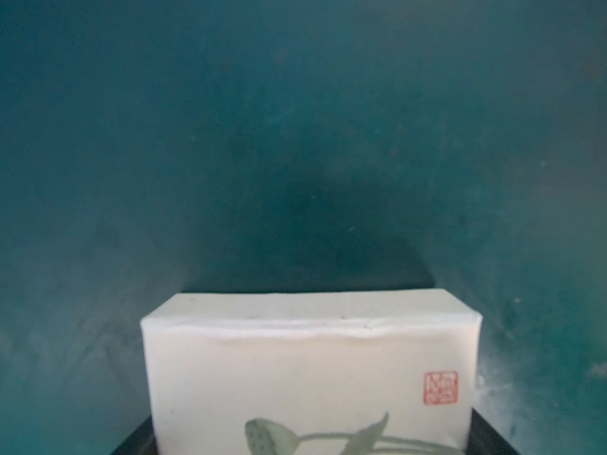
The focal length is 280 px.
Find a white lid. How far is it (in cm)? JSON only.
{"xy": [305, 379], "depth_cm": 6.7}
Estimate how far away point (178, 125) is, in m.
0.084
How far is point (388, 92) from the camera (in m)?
0.084
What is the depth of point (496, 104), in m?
0.085
